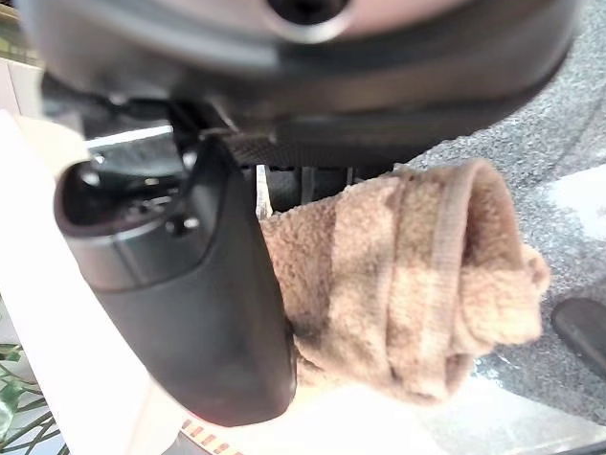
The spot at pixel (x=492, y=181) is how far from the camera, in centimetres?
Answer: 7.0
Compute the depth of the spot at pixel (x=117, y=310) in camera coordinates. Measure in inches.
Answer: 2.6
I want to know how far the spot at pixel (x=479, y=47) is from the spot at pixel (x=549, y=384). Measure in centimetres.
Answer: 62.9
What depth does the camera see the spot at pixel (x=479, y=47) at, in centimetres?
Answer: 4.7
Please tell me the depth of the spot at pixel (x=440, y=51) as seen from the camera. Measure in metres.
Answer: 0.047
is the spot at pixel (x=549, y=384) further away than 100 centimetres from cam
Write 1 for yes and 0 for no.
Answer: 0
